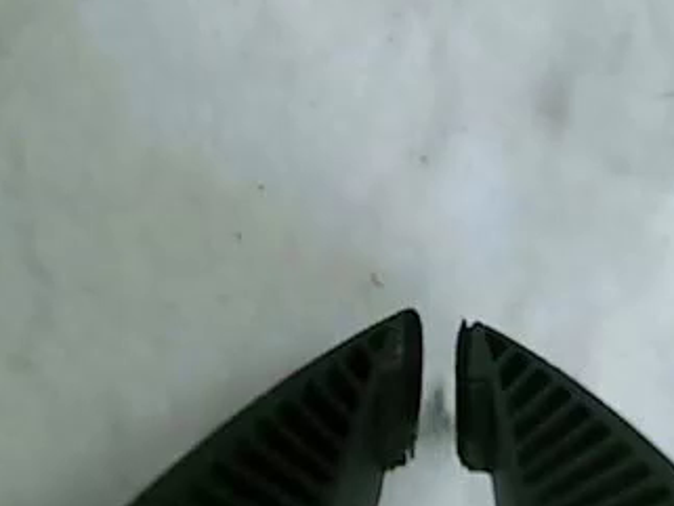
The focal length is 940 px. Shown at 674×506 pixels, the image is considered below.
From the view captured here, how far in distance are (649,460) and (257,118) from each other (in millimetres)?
76

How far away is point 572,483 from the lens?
9.8 cm

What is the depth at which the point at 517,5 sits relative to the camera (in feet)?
0.468

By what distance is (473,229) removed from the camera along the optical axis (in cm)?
14.2

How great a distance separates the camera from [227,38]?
0.145 m

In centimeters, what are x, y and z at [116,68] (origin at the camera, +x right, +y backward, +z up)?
(-3.1, -14.5, 2.7)

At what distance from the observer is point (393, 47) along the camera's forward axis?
0.143m

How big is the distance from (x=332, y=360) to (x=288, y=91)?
0.044m

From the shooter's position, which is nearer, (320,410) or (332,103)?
(320,410)

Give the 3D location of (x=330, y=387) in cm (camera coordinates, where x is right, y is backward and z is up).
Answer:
(-0.1, -11.9, -1.7)

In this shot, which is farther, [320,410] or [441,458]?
[441,458]

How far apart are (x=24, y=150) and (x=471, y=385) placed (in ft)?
0.241

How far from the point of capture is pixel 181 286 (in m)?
0.142

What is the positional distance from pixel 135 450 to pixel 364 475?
4.3cm

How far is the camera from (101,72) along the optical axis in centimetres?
14.5

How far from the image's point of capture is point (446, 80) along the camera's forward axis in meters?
0.143

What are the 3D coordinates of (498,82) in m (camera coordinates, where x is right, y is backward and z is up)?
(0.024, -0.143, 0.026)

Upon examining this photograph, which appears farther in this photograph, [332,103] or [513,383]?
[332,103]

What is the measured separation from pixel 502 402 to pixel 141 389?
0.056 meters

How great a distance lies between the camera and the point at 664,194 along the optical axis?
14.0 centimetres
